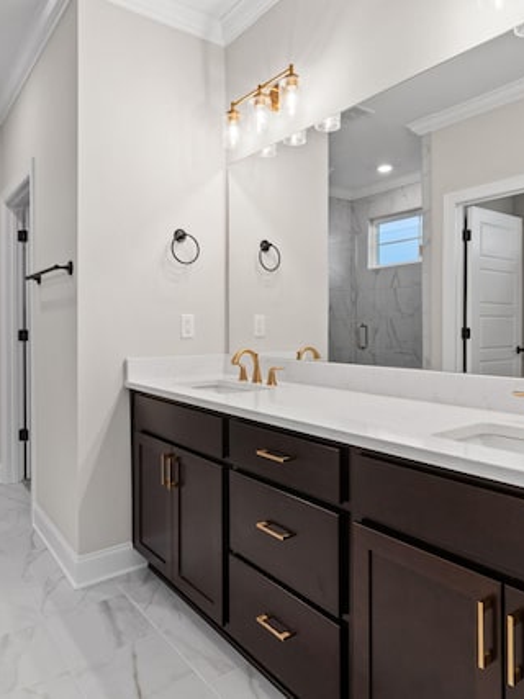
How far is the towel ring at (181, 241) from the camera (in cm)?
245.5
